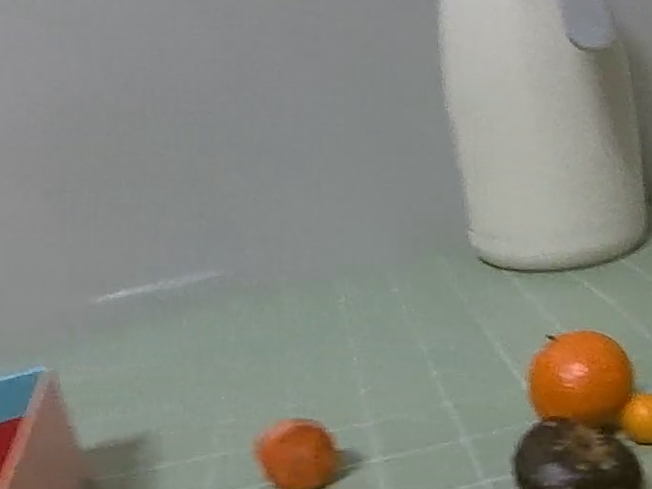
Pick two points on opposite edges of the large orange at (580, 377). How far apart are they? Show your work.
True span ~ 4.2 cm
Edge pixels: (527, 377), (633, 377)
Apparent span = 633 - 527 = 106 px
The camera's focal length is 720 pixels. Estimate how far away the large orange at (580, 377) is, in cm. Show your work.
Distance = focal length * true span / apparent span = 720 * 4.2 / 106 = 28.5 cm
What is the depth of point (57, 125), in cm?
52.2
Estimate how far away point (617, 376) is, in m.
0.266
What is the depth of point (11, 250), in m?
0.553
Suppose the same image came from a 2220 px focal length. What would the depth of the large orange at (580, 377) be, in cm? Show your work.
Distance = focal length * true span / apparent span = 2220 * 4.2 / 106 = 88.0 cm
